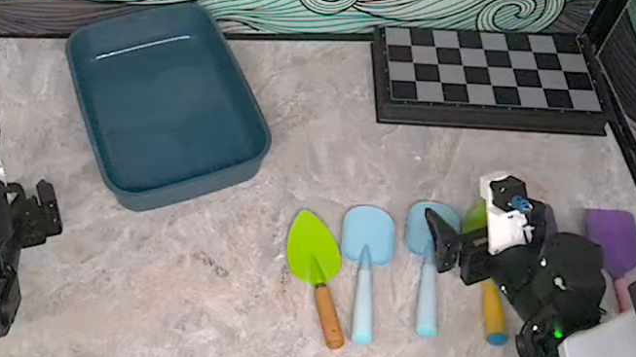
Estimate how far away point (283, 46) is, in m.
1.243
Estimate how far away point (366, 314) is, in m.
0.892
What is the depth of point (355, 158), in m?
1.085
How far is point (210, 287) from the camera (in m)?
0.941
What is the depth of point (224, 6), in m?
1.218
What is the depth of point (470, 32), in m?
1.262
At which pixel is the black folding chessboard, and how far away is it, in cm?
(474, 79), 112.5 cm
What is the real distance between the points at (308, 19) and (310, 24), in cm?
1.0
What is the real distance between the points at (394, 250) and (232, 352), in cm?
26.1
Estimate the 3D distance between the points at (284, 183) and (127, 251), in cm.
25.1
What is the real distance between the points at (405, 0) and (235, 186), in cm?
46.2
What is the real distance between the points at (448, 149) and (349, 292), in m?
0.295
